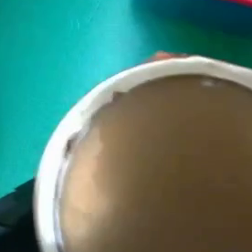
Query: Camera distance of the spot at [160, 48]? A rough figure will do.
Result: Roughly 16 cm.
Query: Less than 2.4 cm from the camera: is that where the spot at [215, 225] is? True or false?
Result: False.
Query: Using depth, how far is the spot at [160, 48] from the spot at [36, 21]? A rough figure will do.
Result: Roughly 7 cm.
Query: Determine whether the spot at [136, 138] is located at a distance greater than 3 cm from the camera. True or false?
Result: True.
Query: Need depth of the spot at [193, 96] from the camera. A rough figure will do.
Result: Roughly 5 cm.
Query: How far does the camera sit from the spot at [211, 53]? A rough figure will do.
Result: Roughly 16 cm.
